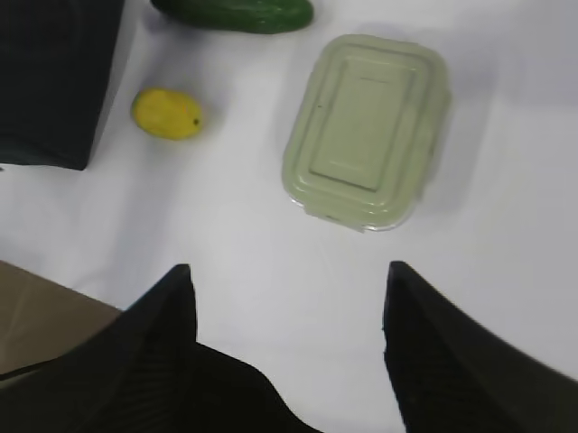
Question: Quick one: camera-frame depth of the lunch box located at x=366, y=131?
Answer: 33.6 cm

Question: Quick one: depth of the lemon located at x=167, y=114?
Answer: 39.7 cm

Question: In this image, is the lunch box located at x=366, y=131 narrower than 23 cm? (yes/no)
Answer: yes

